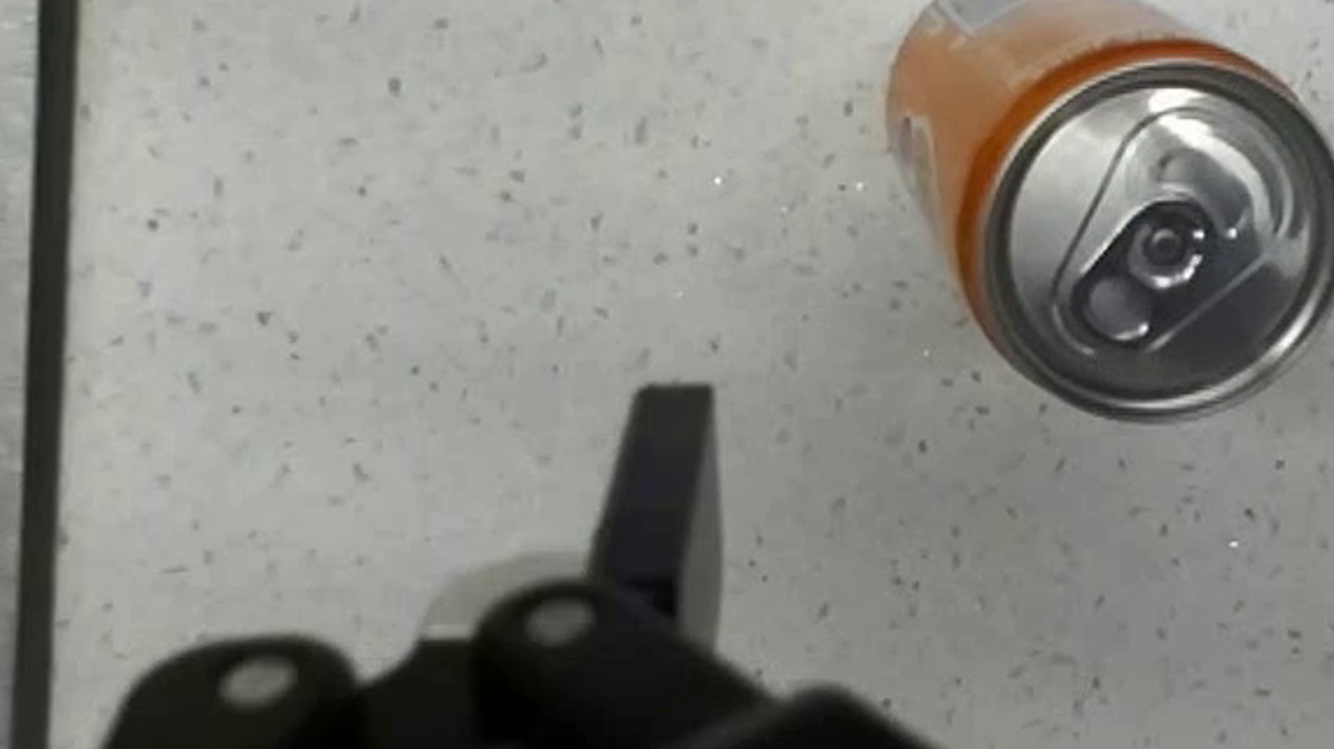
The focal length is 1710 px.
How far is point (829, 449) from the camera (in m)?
0.356
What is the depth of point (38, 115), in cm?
32.1
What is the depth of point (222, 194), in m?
0.330
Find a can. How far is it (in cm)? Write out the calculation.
Location: (1113, 159)
Edge pixels: (1011, 361), (1195, 31)
Size in pixels = √((1195 − 1011)² + (361 − 31)²) = 378 px
True size ≈ 5.3 cm
Distance from the camera = focal length × true size ÷ size in pixels = 1710 × 5.3 ÷ 378 = 24.0 cm
